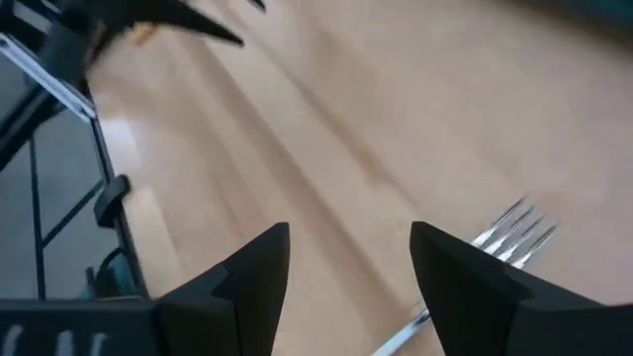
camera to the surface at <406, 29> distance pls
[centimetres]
~25 centimetres.
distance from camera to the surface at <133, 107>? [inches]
~16 inches.
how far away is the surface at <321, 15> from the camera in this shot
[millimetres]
~296 millimetres.
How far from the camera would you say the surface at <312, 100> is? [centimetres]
~27 centimetres.
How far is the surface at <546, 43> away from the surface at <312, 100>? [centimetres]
~17 centimetres.
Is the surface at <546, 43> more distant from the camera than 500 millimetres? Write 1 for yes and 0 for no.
0
